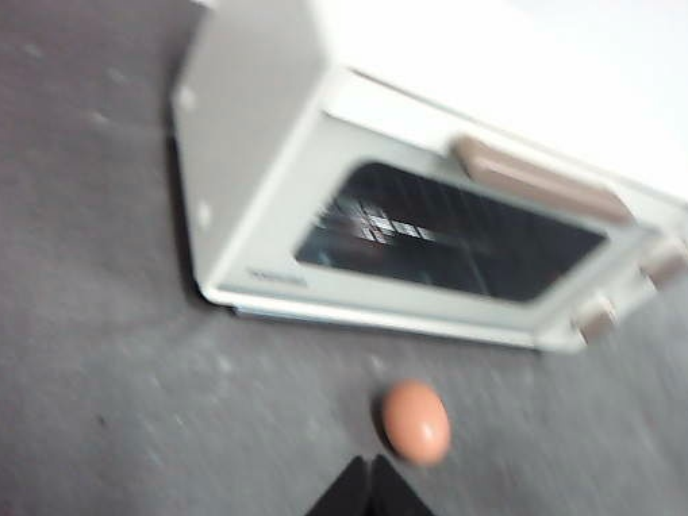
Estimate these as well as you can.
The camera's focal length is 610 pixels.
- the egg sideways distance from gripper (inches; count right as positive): 1.1
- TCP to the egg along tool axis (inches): 10.1
